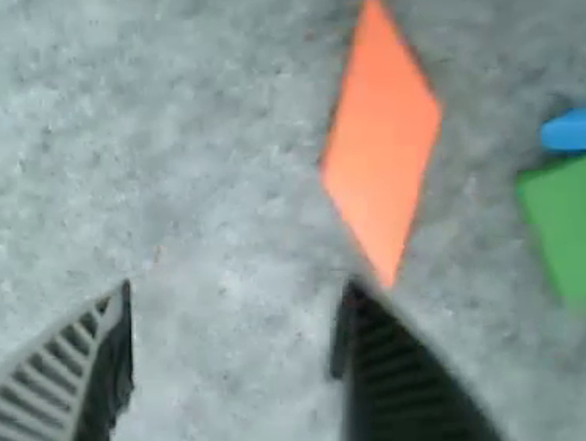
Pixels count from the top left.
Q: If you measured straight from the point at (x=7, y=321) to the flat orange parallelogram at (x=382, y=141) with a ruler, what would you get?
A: 121 mm
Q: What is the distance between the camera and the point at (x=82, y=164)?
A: 191 mm
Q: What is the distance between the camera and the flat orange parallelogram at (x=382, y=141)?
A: 188 mm
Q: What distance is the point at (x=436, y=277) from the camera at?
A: 199 mm
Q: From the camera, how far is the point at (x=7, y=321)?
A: 204 mm
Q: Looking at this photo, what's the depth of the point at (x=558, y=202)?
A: 184 mm
